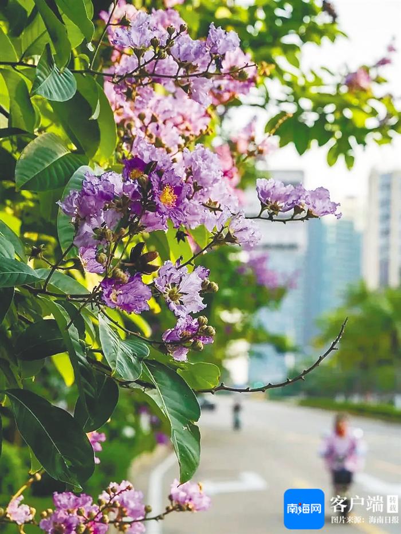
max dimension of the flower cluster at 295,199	0.1 metres
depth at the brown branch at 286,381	1.7 metres
